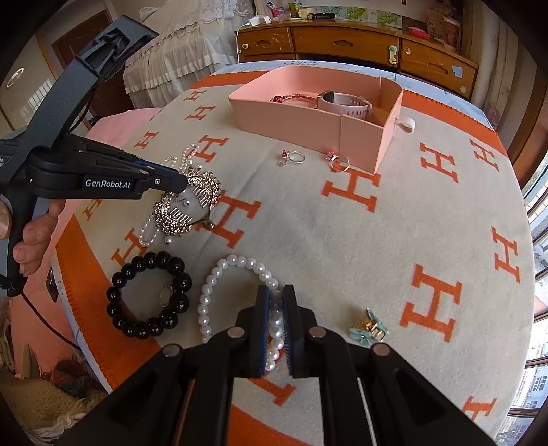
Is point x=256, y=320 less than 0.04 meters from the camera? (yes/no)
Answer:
no
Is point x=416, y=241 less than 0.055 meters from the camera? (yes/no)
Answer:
no
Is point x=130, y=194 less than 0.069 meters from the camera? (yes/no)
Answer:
no
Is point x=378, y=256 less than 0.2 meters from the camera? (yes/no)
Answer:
yes
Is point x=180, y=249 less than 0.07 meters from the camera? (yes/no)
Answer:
no
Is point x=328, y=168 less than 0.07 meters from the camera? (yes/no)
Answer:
no
